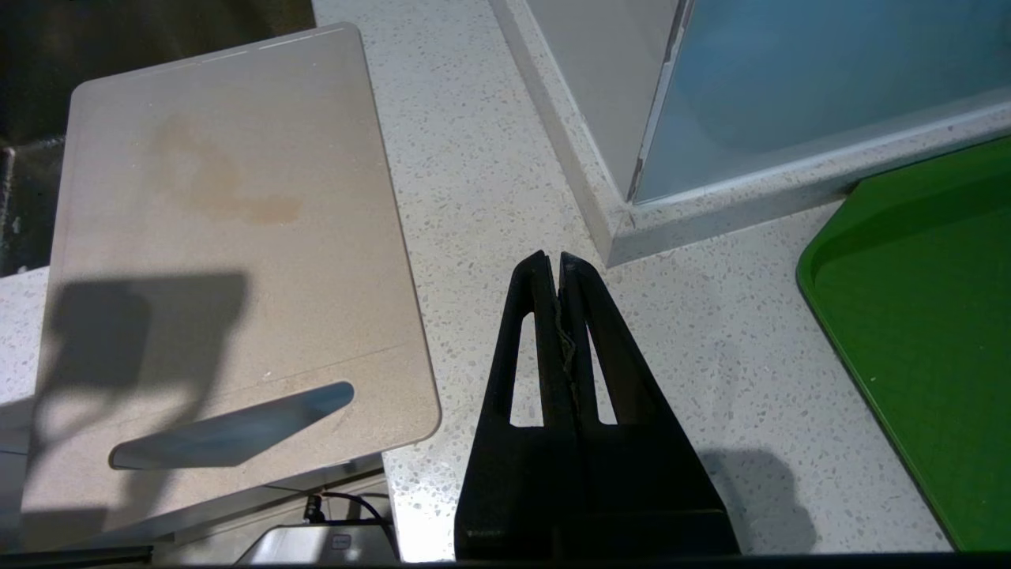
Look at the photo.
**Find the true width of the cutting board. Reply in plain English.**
Width-wise, the cutting board comes in at 27.4 cm.

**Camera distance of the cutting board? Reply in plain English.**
Measured from the camera, the cutting board is 40.0 cm away.

